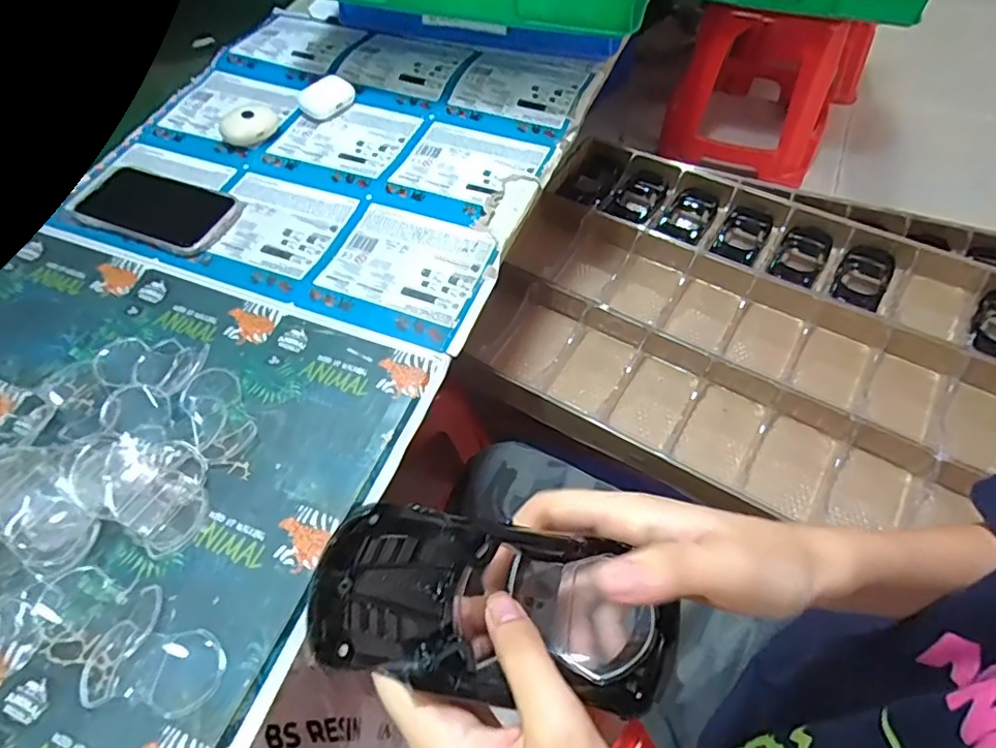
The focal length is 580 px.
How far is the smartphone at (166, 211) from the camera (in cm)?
55.5
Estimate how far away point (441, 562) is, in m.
0.206
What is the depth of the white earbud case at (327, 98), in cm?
63.4
